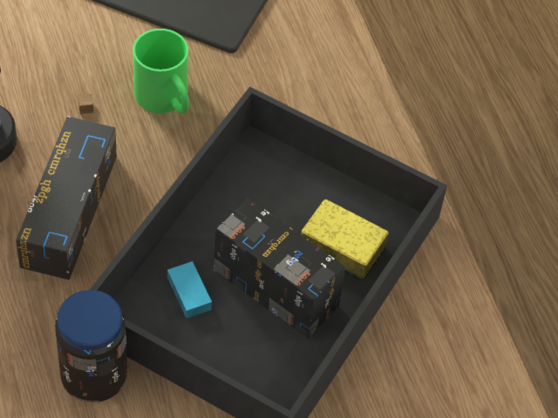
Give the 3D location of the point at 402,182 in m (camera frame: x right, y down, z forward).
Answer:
(0.163, -0.035, 2.142)

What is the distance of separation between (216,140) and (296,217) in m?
0.146

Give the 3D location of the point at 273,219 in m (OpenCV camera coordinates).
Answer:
(-0.007, 0.014, 2.032)

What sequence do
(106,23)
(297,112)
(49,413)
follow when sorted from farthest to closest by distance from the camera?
(106,23) → (297,112) → (49,413)

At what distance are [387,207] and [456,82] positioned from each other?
4.317 feet

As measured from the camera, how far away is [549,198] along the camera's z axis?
129.19 inches

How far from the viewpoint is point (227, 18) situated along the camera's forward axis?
233.1 centimetres

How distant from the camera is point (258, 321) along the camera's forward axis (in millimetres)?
2060

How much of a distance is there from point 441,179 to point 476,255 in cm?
19.0

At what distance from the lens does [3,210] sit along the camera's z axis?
7.012 ft

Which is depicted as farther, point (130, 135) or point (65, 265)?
point (130, 135)

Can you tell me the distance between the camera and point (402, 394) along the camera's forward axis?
2.016 meters

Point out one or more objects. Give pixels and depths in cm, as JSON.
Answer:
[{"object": "mug", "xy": [166, 82], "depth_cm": 218.9}]

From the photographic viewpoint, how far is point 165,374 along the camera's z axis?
6.563 feet

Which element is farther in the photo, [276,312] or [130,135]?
[130,135]

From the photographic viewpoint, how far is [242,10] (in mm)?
2342

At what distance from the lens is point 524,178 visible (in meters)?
3.306

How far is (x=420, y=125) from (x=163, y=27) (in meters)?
1.141
